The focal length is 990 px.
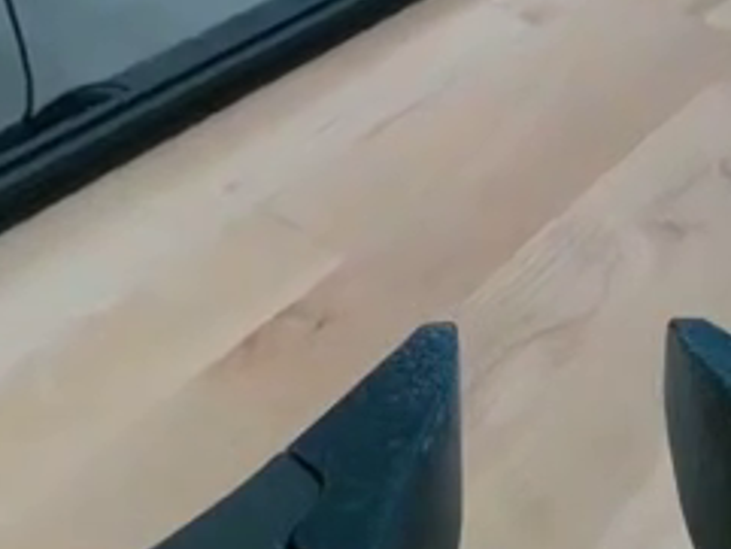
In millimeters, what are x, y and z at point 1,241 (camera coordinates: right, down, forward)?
(-142, -14, 404)

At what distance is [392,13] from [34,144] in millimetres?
204

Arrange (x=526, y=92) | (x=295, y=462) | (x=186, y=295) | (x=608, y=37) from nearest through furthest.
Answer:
(x=295, y=462) → (x=186, y=295) → (x=526, y=92) → (x=608, y=37)

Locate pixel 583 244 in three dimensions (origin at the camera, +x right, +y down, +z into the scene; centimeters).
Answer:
(9.0, -1.3, 39.7)

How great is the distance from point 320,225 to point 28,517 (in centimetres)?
15.4

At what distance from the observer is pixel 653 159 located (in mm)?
435

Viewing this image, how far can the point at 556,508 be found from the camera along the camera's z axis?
0.312 meters

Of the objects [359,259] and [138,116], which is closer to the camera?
[359,259]

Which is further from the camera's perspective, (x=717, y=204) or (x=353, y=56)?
(x=353, y=56)

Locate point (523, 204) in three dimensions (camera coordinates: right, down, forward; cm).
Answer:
(6.8, -3.0, 41.4)

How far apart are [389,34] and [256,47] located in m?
0.077

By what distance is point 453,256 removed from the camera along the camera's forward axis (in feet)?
1.288

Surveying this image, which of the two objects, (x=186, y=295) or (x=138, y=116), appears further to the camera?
(x=138, y=116)

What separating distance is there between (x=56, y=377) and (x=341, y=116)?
0.589 ft

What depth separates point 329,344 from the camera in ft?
1.187

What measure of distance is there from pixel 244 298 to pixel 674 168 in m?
0.199

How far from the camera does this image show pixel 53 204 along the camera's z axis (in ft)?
1.375

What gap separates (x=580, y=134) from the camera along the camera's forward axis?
447mm

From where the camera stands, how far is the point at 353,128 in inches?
17.85

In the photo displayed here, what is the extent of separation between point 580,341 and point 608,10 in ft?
0.811

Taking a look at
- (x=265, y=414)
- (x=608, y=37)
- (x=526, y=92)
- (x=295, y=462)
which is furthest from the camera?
(x=608, y=37)

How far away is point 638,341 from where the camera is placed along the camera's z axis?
0.359 metres

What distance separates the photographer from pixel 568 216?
0.407m
